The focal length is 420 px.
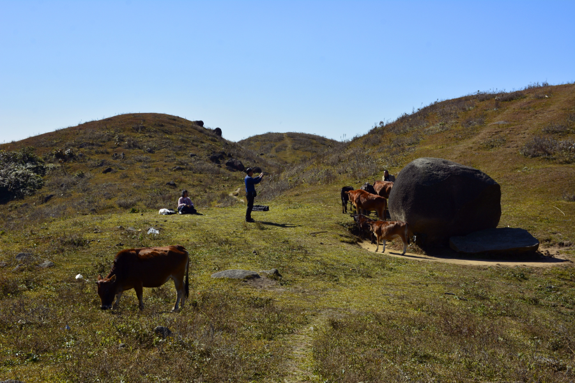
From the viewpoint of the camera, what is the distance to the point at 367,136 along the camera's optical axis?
4972 cm

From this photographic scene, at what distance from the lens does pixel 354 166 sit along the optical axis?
37.3 m

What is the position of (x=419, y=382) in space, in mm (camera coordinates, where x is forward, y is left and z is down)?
(5570, -1757, 2540)

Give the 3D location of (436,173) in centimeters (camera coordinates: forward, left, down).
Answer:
(1834, -651, -80)

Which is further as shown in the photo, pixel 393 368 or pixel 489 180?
pixel 489 180

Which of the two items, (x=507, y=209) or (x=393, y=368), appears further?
(x=507, y=209)

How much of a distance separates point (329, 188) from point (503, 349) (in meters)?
25.1

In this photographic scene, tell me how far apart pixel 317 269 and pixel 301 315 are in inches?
200

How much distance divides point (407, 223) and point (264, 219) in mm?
7812

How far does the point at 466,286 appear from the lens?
12.3 metres

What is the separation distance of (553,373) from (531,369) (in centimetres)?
28

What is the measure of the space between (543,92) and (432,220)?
36198mm

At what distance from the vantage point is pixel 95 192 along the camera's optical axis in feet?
130

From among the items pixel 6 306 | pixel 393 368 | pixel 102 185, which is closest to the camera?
pixel 393 368

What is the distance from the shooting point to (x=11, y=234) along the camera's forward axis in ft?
59.2

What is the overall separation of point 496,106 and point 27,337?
47.6 meters

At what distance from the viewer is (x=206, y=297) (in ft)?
31.3

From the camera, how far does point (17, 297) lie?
9.23 meters

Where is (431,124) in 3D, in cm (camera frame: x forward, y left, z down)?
(4562, -1571, -728)

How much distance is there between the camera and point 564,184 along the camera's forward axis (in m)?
24.3

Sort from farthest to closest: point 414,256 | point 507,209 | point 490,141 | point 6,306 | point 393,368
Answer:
1. point 490,141
2. point 507,209
3. point 414,256
4. point 6,306
5. point 393,368

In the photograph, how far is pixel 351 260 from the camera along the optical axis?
1540cm

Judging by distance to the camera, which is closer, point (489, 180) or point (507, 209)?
point (489, 180)
